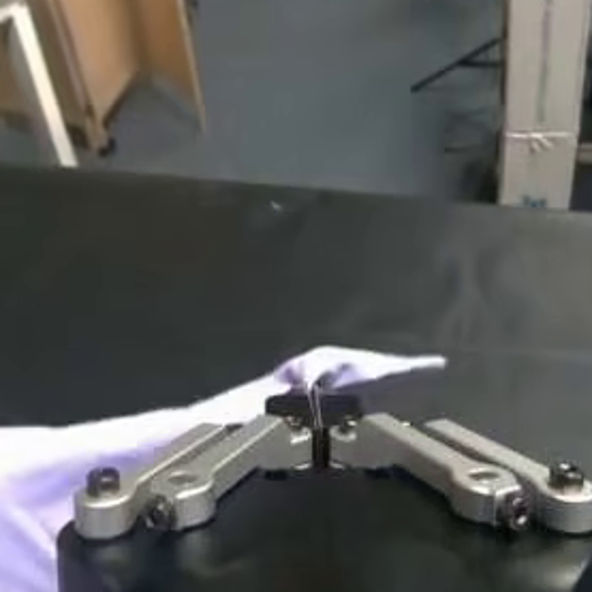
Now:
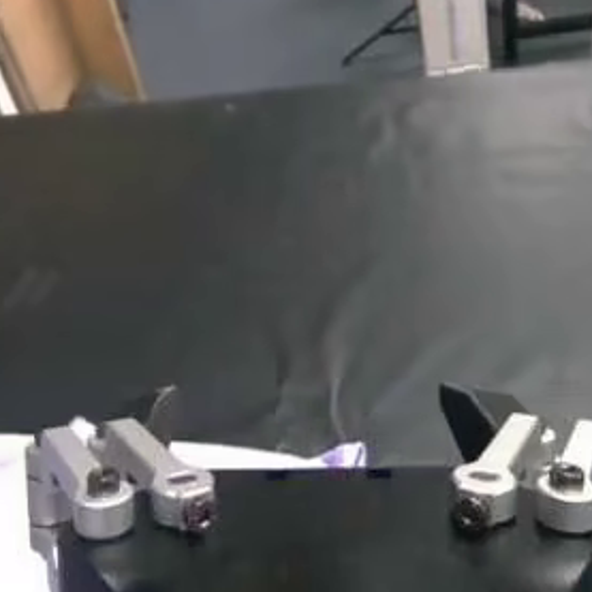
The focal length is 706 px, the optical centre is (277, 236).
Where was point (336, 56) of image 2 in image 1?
[406, 83]
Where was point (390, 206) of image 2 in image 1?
[462, 417]
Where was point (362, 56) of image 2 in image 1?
[433, 86]
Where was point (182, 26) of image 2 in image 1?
[251, 25]
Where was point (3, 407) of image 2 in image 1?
out of view
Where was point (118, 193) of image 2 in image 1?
[121, 312]
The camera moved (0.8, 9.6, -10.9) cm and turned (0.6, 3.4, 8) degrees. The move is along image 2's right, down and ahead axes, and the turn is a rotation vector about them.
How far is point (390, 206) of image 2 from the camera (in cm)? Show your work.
Same point in image 1: (462, 417)
Lens distortion: small
With the camera's turn undone = (462, 417) rotated by (-0.6, -3.4, -8) degrees = (442, 398)
Shift in y = 398 − 206 = 192 px
Pixels from centre = 398 − 236 = 162 px
Depth = (focal length × move down − pixels from centre × move ahead) / shift = (706 × 9.6 − 162 × (-10.9)) / 192 = (6777.6 − (-1765.8)) / 192 = 8543.4 / 192 = 44.5 cm
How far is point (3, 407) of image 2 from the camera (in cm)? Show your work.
Same point in image 1: out of view, so can't triangulate
Estimated depth ≈ 37.6 cm
